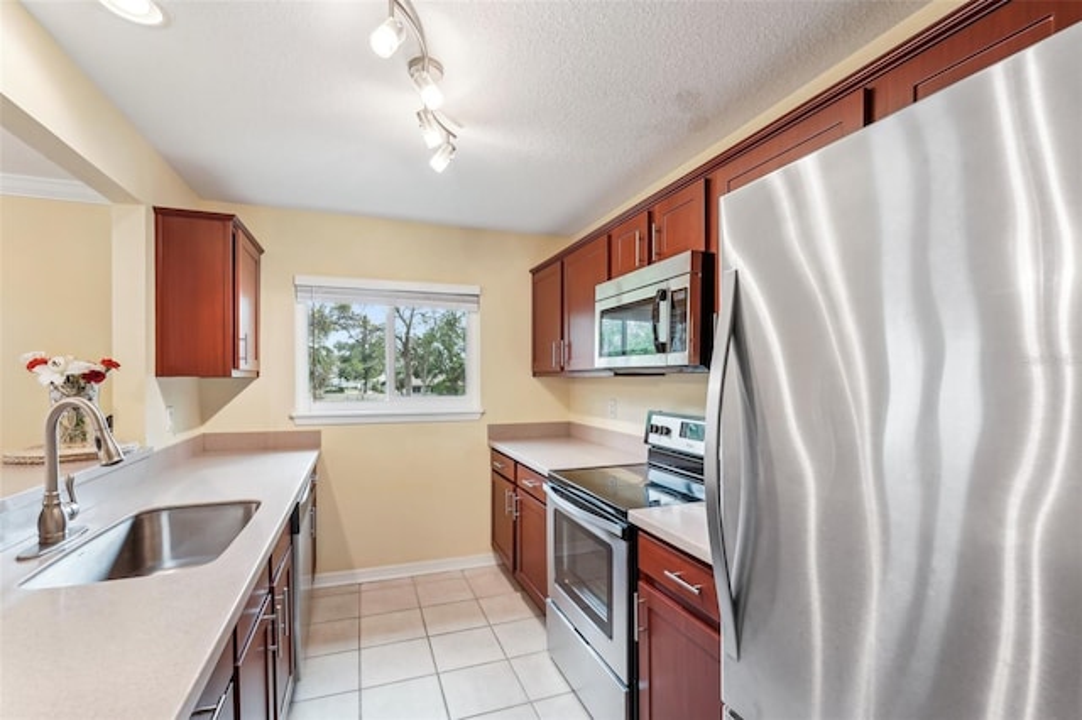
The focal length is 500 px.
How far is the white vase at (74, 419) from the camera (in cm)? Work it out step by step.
Opposite edges: (74, 377), (74, 446)
True size: about 28.6 cm
Size in the image = 446 - 377 = 69 px
Depth = focal length * true size / size in the image = 500 * 28.6 / 69 = 207.2 cm
